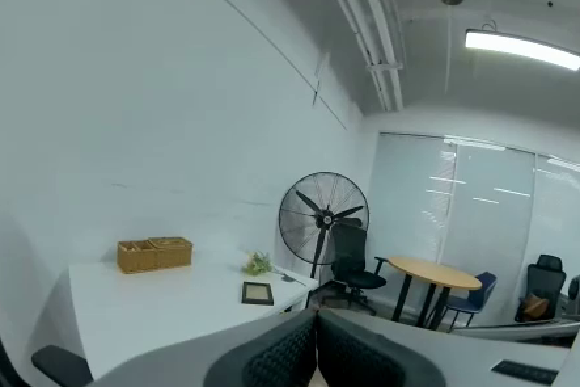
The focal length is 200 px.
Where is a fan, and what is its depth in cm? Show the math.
Position in the image: (320, 202)
Endpoints: (288, 247), (354, 183)
Size in the image = √((354 - 288)² + (247 - 183)²) = 92 px
Actual size ≈ 74.8 cm
Distance from the camera = focal length × actual size / size in the image = 200 × 74.8 / 92 = 162.6 cm
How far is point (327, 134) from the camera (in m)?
1.911
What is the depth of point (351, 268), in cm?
225.6
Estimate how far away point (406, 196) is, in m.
2.394
